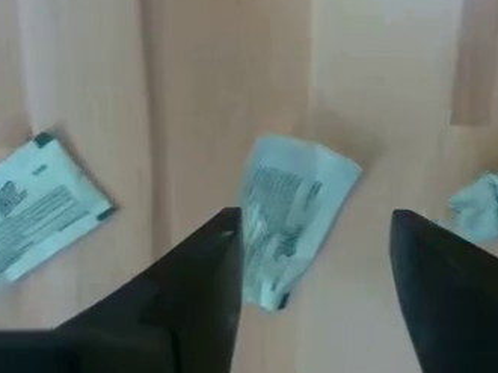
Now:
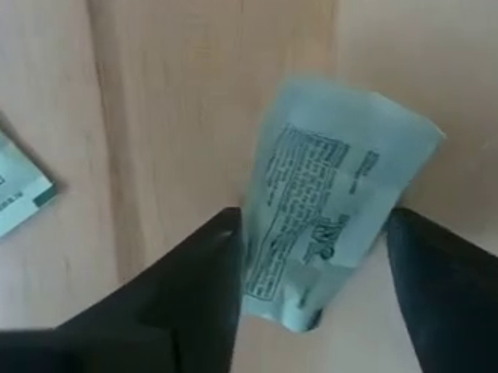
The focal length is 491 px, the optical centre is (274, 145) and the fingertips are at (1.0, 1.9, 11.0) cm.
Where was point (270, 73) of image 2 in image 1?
[260, 131]
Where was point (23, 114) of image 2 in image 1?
[96, 156]
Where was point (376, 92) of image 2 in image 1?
[320, 144]
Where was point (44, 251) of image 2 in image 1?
[99, 255]
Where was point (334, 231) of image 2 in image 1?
[294, 237]
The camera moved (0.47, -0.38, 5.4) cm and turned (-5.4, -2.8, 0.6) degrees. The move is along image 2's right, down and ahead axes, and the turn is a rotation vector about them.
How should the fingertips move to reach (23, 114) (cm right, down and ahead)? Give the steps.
In image 1: (96, 156)
Lens distortion: small
Corrected for the turn = (96, 156) rotated by (5.4, 2.8, -0.6) degrees = (122, 112)
Disparity in x = 122 - 23 = 99 px
Pixels from centre = 122 - 274 = -152 px
Depth = (focal length * move right - pixels from centre * move ahead) / disparity = (491 * 0.47 - (-152) * 5.4) / 99 = (230.77 - (-820.8)) / 99 = 1051.57 / 99 = 10.6 cm
Right of the camera = (x - centre x) * depth / focal length = (23 - 274) * 10.6 / 491 = -5.4 cm
Down from the camera = (y - centre y) * depth / focal length = (114 - 145) * 10.6 / 491 = -0.7 cm
From the fingertips = (right, down, depth) - fingertips = (-5.4, -0.7, 10.6) - (1.0, 1.9, 11.0) = (-6.4, -2.6, -0.4) cm
Would closing now pinch that exact spot? no
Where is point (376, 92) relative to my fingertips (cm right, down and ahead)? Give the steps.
In image 1: (320, 144)
Lens distortion: small, but the point shifts too little to triangulate reliably
Depth by eye: about 9.8 cm
Right of the camera = (x - centre x) * depth / focal length = (376 - 274) * 9.8 / 491 = 2.0 cm
Down from the camera = (y - centre y) * depth / focal length = (92 - 145) * 9.8 / 491 = -1.1 cm
From the fingertips = (right, down, depth) - fingertips = (2.0, -1.1, 9.8) - (1.0, 1.9, 11.0) = (1.0, -3.0, -1.2) cm
Would closing now pinch that exact spot? no
